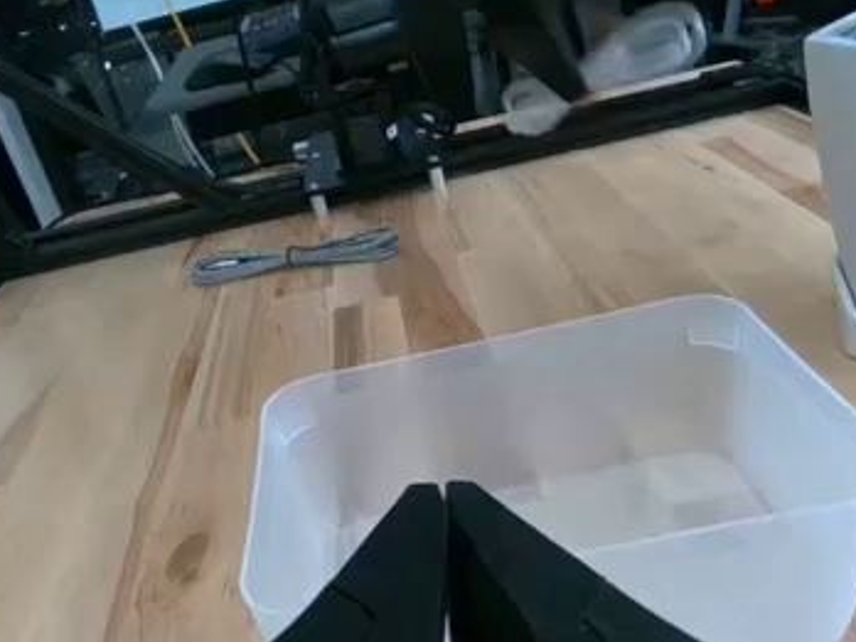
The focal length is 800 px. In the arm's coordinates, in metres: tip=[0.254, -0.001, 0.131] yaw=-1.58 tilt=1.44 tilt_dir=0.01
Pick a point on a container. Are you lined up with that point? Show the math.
Container: pixel (640, 421)
Where the gripper would land if lowered vertically: below the picture
Offset right in the picture: about 0.080 m
Offset up in the picture: about 0.210 m
Picture right, in the arm's axes = (cos(yaw), sin(yaw)) = (cos(-1.58), sin(-1.58)) = (-0.009, -1.000)
Picture up, in the arm's axes = (-sin(yaw), cos(yaw)) = (1.000, -0.009)
Move = offset right * picture right + offset up * picture up = 0.080 * (-0.009, -1.000) + 0.210 * (1.000, -0.009) = (0.209, -0.082) m
Target = tip + move = (0.254, -0.001) + (0.209, -0.082) = (0.463, -0.083) m
Distance to move = sqrt(0.209^2 + (-0.082)^2) = 0.225 m
Lined up (within 0.02 m)? 0.225 >= 0.02, so no
